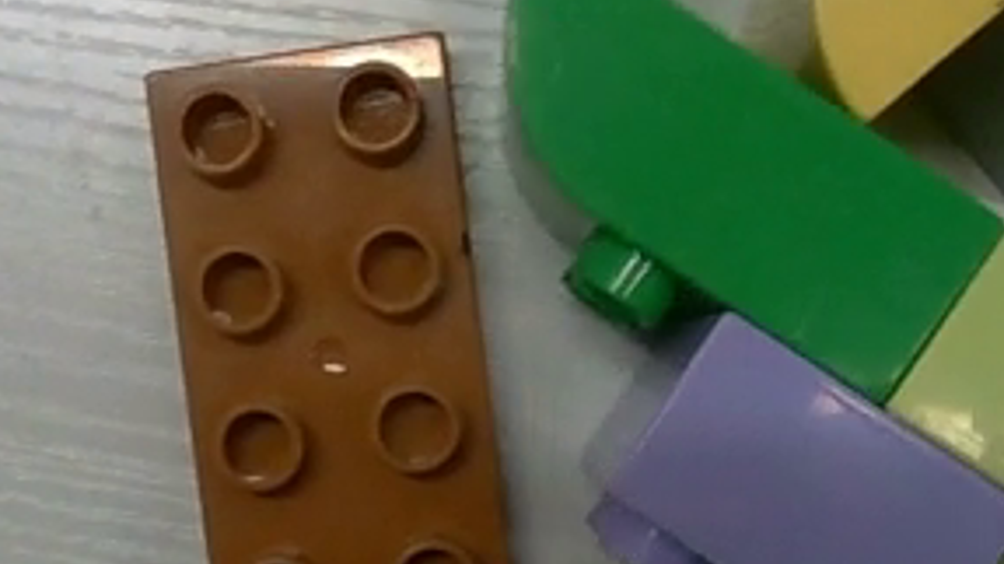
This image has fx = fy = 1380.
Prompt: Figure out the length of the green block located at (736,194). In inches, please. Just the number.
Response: 1.6

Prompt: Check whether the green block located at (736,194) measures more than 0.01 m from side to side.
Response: Yes.

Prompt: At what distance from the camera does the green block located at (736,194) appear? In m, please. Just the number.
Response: 0.115

